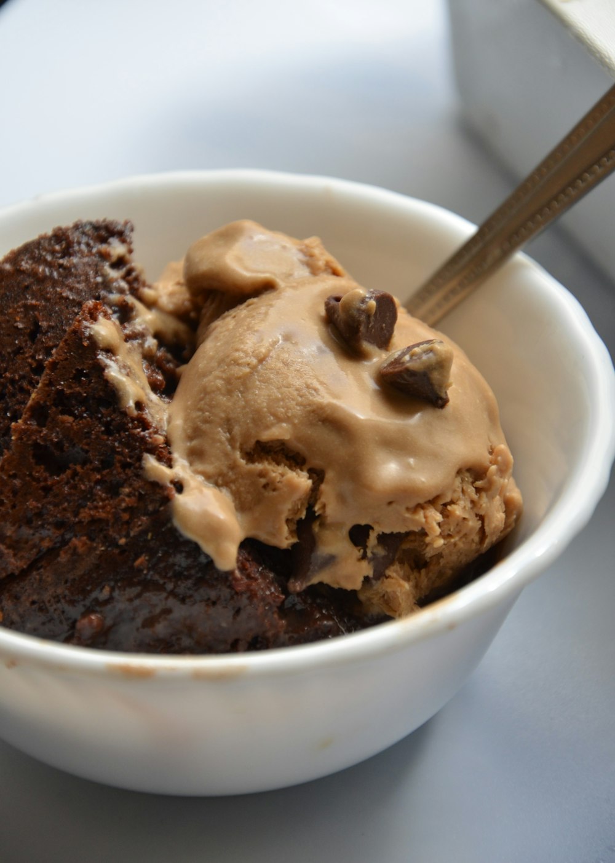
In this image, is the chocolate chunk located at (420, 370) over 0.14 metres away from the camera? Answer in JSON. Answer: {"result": true}
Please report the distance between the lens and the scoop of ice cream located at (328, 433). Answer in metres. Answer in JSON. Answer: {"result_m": 0.192}
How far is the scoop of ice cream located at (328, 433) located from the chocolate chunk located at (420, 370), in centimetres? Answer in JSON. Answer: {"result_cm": 1.7}
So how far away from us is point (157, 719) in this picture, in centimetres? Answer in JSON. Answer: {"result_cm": 17.3}
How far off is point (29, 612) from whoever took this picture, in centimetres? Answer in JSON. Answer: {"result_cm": 18.7}
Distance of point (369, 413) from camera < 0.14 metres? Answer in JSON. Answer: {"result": false}
